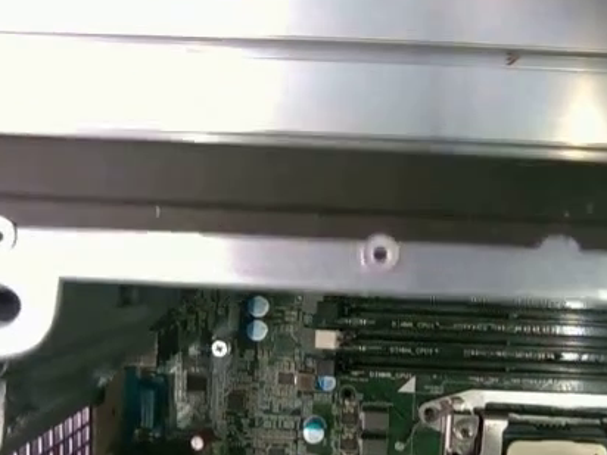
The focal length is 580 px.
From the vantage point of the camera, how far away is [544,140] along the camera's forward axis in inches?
9.87

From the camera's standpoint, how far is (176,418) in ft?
0.747

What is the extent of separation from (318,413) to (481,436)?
63 millimetres

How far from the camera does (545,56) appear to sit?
0.832ft

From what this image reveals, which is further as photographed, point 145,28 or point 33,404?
point 145,28

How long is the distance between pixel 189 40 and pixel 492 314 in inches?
6.66

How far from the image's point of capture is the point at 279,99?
0.254 meters

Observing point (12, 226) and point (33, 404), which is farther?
point (33, 404)

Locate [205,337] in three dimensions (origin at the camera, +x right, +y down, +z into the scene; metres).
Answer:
(-0.038, 0.044, 0.229)

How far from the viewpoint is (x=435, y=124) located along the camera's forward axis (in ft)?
0.828

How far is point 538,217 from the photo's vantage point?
7.4 cm

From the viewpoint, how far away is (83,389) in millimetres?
149

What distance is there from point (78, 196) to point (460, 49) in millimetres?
216

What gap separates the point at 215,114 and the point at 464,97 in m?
0.107

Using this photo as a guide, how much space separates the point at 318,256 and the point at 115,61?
201 millimetres

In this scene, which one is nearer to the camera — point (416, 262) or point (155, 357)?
point (416, 262)

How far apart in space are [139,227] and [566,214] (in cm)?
5.5

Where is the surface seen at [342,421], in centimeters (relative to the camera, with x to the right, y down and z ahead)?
(1.5, 7.6, 22.3)

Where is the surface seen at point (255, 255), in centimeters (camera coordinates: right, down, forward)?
(-0.6, 0.4, 7.7)

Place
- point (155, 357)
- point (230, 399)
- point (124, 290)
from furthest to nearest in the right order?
point (230, 399), point (155, 357), point (124, 290)

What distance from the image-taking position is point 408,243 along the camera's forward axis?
7.5 centimetres

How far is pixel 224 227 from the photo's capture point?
0.077 m

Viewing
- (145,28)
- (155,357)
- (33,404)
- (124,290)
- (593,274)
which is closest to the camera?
(593,274)
